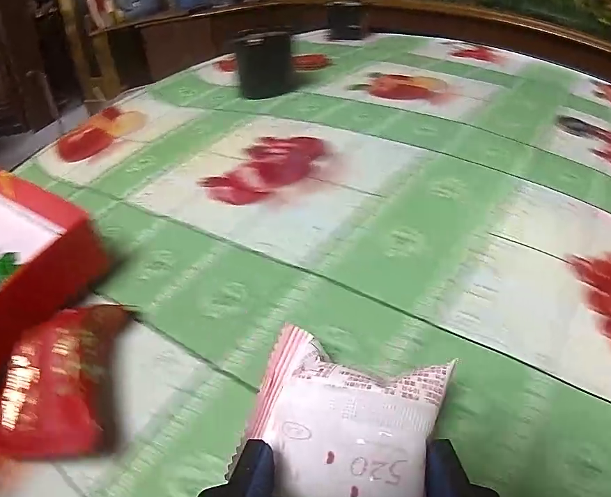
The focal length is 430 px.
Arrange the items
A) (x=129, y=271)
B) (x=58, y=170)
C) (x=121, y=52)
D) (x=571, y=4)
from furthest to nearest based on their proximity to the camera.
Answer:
1. (x=121, y=52)
2. (x=571, y=4)
3. (x=58, y=170)
4. (x=129, y=271)

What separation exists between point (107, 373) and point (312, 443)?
93mm

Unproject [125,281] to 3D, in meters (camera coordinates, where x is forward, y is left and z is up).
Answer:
(0.196, 0.087, -0.013)

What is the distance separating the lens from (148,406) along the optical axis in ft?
0.459

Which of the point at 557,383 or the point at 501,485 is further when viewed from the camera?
the point at 557,383

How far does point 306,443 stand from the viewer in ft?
0.363

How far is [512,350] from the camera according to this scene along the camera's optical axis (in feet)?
0.467

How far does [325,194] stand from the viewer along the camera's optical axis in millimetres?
232

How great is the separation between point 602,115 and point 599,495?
386 millimetres

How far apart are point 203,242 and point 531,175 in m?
0.198

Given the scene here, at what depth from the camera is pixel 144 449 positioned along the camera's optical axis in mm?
126

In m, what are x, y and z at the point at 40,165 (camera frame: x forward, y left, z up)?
(0.324, 0.232, 0.085)

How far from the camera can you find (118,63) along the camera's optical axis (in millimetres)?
1872

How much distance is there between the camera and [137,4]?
1485 millimetres

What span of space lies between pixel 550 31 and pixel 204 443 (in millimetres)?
1220

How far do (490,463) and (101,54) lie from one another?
2.305m

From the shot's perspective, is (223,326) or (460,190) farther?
(460,190)

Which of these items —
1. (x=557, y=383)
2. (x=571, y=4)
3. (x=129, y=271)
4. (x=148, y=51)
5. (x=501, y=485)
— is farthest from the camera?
(x=148, y=51)

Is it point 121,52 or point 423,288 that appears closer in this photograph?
point 423,288

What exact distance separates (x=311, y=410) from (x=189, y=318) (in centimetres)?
7.7

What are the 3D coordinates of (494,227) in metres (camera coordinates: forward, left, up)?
(0.200, -0.093, 0.013)

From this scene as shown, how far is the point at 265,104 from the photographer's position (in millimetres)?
359

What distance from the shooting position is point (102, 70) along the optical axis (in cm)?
189.6
